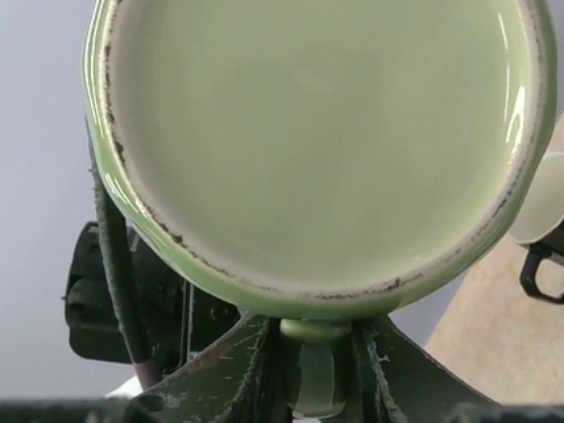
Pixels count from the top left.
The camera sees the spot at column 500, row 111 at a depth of 8.9 centimetres.
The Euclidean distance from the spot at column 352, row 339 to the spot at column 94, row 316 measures 21.6 centimetres.
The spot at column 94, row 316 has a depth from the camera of 29.1 centimetres.
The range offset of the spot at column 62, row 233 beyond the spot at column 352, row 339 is 56.0 centimetres.
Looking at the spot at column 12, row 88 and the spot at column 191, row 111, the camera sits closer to the spot at column 191, row 111.
